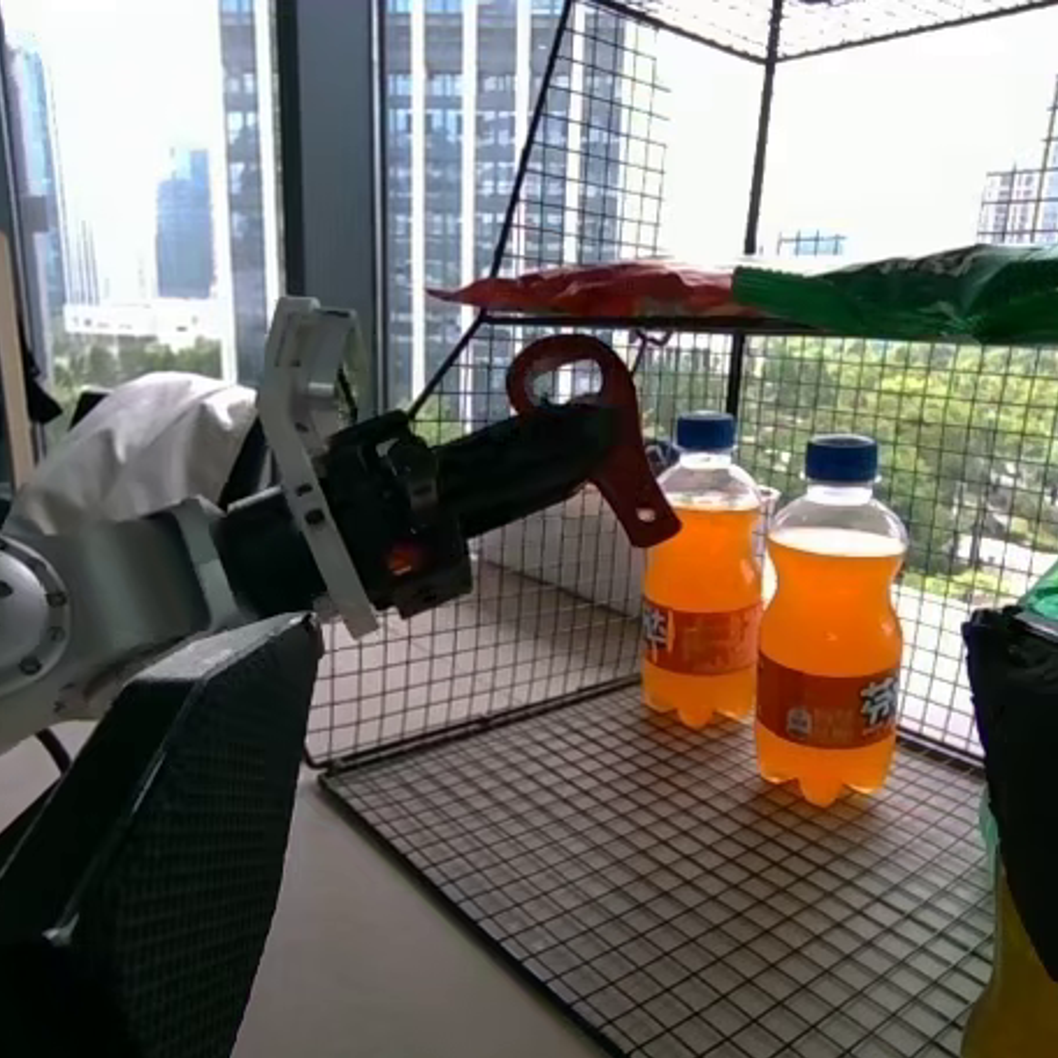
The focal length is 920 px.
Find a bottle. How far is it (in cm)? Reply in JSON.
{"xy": [836, 546], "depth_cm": 35.5}
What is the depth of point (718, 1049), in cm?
25.1
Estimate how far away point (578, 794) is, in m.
0.385
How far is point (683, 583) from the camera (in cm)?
43.4
